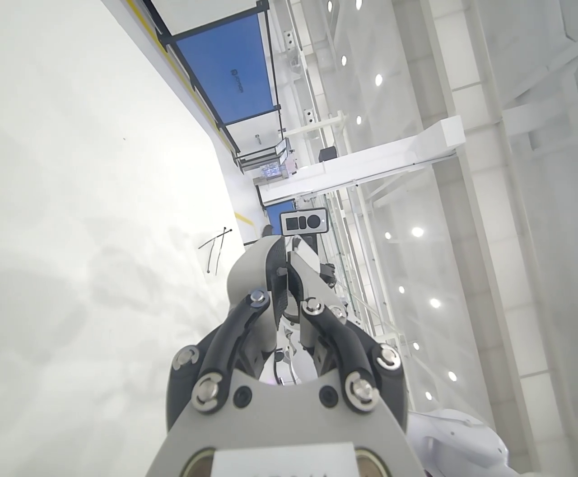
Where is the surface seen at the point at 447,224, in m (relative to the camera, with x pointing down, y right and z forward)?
(-0.279, 2.648, 3.221)

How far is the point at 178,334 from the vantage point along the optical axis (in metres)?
0.268

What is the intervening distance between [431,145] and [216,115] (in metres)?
2.851

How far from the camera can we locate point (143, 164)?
284mm

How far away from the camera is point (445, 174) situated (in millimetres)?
3103

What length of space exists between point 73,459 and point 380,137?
15.038 feet

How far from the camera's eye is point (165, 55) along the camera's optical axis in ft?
5.252

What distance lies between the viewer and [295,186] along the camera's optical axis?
329.4cm

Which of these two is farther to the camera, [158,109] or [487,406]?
[487,406]

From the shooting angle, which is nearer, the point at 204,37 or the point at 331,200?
the point at 204,37

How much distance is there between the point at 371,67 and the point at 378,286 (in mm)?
4218

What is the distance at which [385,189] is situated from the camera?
398.6cm

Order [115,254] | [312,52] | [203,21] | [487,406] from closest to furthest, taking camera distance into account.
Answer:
[115,254]
[203,21]
[487,406]
[312,52]

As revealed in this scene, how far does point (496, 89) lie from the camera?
2.519 metres

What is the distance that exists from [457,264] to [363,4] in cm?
458.4

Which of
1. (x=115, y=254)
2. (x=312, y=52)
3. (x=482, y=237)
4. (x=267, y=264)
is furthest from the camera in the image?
(x=312, y=52)

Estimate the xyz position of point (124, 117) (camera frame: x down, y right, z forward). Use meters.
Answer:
(-0.166, -0.211, 0.270)

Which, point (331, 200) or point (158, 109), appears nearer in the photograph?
point (158, 109)

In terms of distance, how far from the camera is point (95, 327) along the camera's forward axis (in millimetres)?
171

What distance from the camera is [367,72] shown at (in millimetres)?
3674

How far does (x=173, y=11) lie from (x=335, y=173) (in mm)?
2442

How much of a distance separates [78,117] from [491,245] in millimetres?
3929

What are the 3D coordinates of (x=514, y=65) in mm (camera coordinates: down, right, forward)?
(-2037, 2675, 2325)
